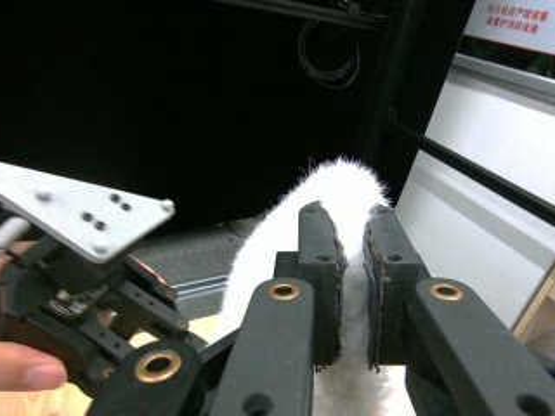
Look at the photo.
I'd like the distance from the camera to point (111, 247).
17.8 cm
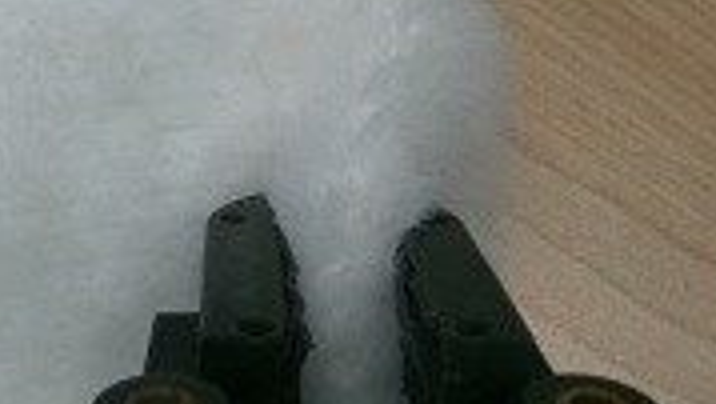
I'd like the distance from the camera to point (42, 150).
9.5 cm
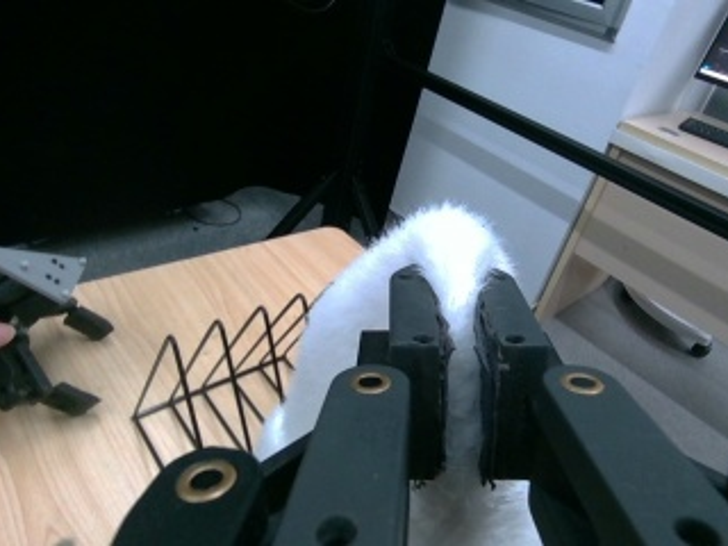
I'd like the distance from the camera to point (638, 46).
117.3 cm
